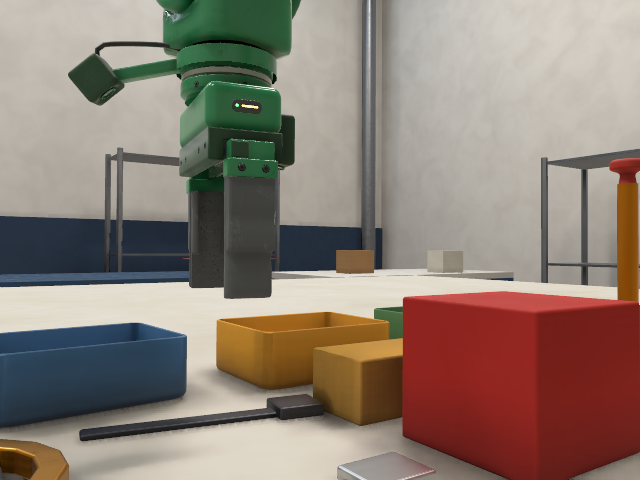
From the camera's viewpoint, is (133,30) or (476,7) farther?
(476,7)

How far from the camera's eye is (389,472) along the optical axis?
0.943ft

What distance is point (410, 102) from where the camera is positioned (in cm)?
715.6

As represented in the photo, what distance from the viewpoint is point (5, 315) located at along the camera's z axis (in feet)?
3.31

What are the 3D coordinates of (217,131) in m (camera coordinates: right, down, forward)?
(-0.063, -0.066, 0.350)

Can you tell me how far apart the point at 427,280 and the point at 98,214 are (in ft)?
14.03

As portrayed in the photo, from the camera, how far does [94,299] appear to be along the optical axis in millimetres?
1328

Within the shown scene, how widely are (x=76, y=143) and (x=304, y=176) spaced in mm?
2595

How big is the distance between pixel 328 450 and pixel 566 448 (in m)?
0.13

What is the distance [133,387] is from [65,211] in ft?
18.08

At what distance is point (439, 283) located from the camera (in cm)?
202.7

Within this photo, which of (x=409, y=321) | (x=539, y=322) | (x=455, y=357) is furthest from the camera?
(x=409, y=321)

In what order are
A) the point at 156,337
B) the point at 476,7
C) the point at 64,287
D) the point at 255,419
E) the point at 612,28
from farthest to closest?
the point at 476,7, the point at 612,28, the point at 64,287, the point at 156,337, the point at 255,419

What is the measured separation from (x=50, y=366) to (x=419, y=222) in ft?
22.17

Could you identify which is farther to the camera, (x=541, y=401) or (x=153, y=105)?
(x=153, y=105)

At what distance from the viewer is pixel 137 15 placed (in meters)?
5.83

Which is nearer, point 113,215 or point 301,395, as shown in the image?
point 301,395

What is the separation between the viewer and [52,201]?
5.37 m

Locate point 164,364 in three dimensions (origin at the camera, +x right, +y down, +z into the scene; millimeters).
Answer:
(-121, 97, 444)

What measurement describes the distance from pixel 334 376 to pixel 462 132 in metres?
6.37

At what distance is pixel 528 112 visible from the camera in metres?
5.72

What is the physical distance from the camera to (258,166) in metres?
0.34

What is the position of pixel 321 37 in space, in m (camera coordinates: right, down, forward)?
(0.019, -2.514, 7.090)
